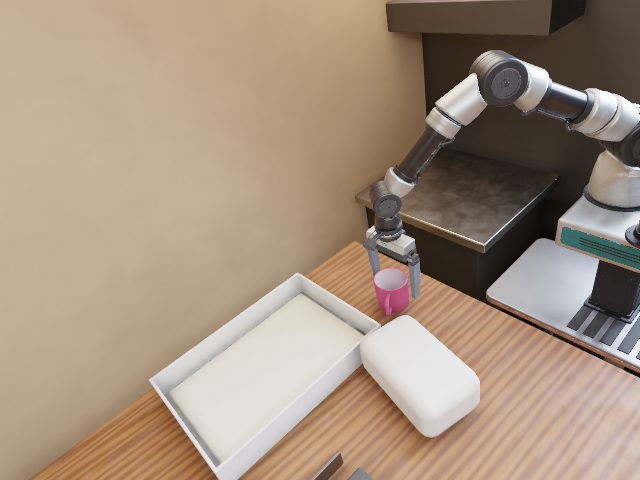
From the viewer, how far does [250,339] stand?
123.5cm

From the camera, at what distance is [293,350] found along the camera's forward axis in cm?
117.4

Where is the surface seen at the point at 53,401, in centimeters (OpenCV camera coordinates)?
(-77.7, 47.1, 128.7)

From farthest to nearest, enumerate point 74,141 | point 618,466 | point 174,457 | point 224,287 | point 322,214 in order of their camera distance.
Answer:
1. point 322,214
2. point 224,287
3. point 74,141
4. point 174,457
5. point 618,466

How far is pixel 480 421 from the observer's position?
942mm

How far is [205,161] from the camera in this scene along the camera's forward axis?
1.346 m

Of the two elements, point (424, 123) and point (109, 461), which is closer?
point (109, 461)

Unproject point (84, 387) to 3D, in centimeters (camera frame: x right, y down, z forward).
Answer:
(-71.3, 44.7, 133.7)

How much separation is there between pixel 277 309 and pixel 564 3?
1204 mm

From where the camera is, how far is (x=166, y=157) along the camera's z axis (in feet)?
4.137

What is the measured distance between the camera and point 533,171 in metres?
1.735

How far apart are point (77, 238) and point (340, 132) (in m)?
0.967

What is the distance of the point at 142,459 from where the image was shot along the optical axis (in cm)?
102.5

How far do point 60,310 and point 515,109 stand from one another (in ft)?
5.503

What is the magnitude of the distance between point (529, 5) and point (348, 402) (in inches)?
46.80

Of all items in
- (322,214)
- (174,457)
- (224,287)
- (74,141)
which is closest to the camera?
(174,457)

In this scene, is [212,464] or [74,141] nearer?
[212,464]

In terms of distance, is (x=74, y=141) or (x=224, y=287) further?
(x=224, y=287)

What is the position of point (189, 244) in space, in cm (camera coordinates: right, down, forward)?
(-41.6, 1.4, 140.8)

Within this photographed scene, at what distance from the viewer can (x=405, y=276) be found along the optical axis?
1220mm

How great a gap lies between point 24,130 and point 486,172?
61.62 inches

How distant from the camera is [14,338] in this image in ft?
3.798

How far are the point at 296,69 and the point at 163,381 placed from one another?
3.372ft
